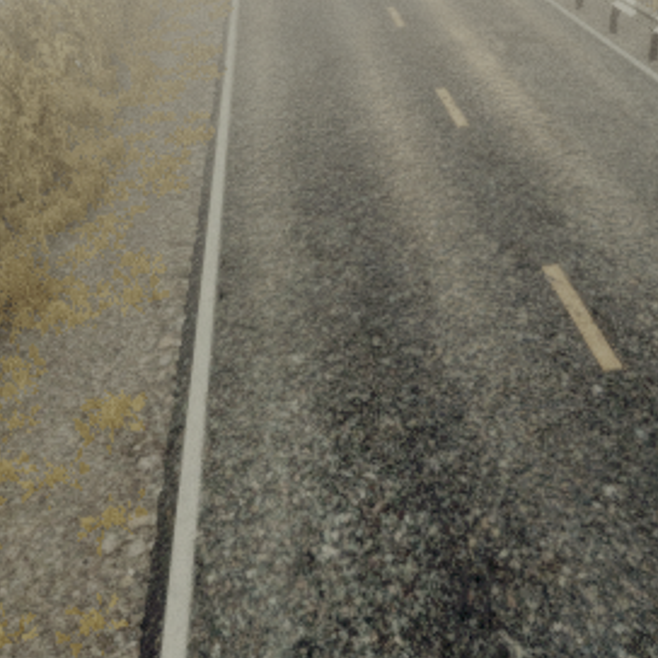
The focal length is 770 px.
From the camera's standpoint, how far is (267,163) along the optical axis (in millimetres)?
11113

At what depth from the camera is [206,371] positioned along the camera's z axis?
7318 mm

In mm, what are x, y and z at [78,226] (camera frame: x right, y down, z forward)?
(-3344, -1390, 10438)

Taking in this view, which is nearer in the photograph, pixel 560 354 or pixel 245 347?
pixel 560 354

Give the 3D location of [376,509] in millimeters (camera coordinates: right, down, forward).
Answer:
(353, 1312, 5668)

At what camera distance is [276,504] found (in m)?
5.84

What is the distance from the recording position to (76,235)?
10212 mm

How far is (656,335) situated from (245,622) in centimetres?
441

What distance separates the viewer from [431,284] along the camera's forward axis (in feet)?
26.2

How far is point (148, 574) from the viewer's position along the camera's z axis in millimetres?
5620

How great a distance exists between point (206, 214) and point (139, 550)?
532 centimetres

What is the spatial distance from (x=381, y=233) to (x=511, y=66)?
6.29m

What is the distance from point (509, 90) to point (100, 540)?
9.78 meters

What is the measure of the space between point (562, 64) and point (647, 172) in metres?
4.67

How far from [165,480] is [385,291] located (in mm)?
3003

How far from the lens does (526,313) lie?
741 centimetres

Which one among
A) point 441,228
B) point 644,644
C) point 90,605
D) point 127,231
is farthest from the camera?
point 127,231

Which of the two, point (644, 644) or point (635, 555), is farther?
point (635, 555)

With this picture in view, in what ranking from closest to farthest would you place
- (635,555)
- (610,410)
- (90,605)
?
(635,555)
(90,605)
(610,410)

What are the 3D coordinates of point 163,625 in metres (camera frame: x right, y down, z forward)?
(-1.09, 1.95, 5.16)

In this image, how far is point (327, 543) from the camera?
5478 mm

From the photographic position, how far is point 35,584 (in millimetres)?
5700

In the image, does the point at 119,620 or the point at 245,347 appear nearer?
the point at 119,620
